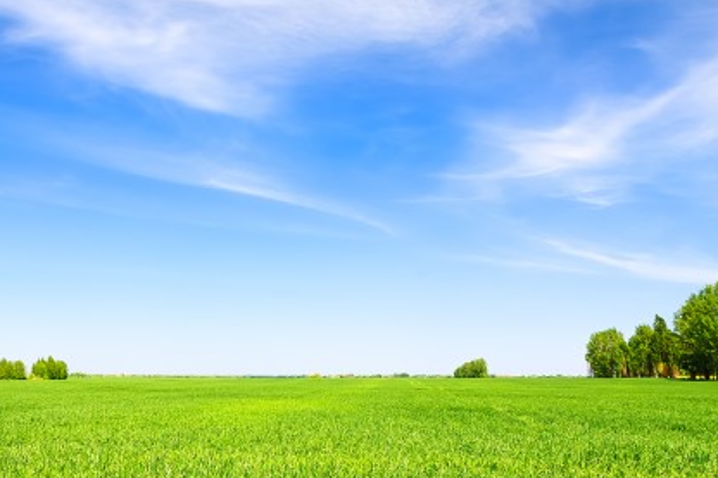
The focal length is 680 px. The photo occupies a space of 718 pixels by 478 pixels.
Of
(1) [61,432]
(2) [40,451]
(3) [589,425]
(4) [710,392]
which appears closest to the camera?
(2) [40,451]

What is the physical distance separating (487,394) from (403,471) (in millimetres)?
37276

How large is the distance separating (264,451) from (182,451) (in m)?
1.62

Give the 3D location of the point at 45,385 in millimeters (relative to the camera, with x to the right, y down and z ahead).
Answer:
(-33895, 15840, 71075)

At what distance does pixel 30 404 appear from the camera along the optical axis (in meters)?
32.3

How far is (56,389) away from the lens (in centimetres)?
5912

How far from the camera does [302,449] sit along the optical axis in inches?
562

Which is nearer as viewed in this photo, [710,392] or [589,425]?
[589,425]

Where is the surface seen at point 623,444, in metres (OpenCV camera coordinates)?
(5.63, 4.42, 15.81)

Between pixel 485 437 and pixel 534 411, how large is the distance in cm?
1167

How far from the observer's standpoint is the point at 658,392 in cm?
5384

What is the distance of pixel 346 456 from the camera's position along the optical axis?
13056 millimetres

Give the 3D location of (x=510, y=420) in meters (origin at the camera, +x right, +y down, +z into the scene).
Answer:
(4.80, 5.91, 23.46)

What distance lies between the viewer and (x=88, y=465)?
11.1 m

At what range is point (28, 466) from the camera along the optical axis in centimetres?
1088

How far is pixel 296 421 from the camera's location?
2162 centimetres

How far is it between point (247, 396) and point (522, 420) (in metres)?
25.2

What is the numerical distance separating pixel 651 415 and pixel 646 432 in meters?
7.43

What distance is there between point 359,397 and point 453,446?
26.9m

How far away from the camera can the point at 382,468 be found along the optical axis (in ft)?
37.1

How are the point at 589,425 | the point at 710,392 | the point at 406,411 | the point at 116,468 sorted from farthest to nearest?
the point at 710,392 → the point at 406,411 → the point at 589,425 → the point at 116,468

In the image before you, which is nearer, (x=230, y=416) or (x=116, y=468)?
(x=116, y=468)

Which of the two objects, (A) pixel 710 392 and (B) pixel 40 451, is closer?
(B) pixel 40 451
